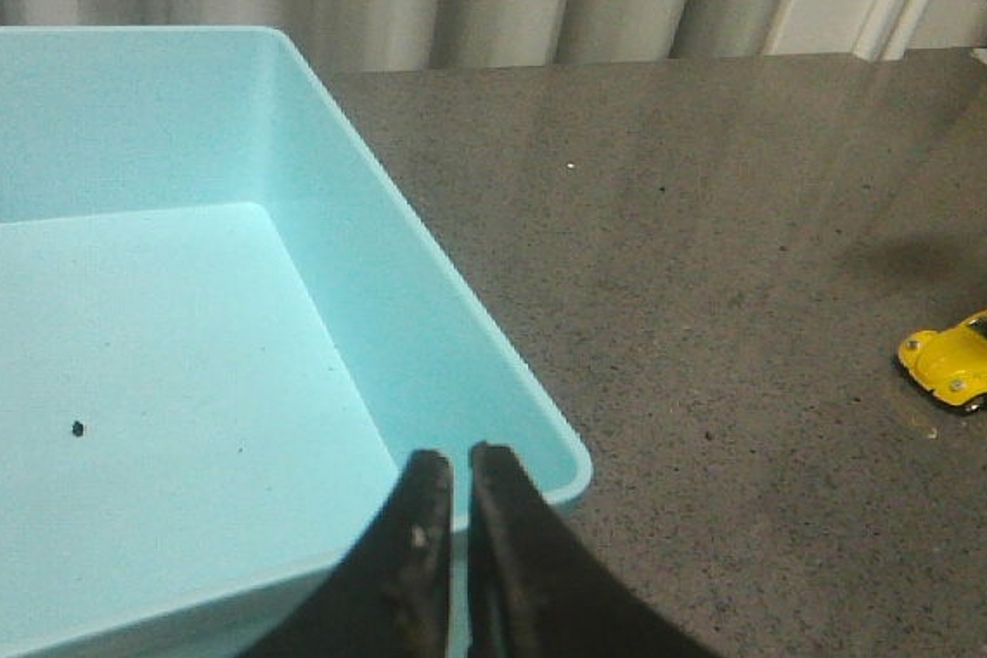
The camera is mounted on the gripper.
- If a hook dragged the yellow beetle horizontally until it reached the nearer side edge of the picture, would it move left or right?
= right
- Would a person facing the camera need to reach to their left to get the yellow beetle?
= yes
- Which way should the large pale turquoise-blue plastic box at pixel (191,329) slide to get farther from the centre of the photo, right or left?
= left
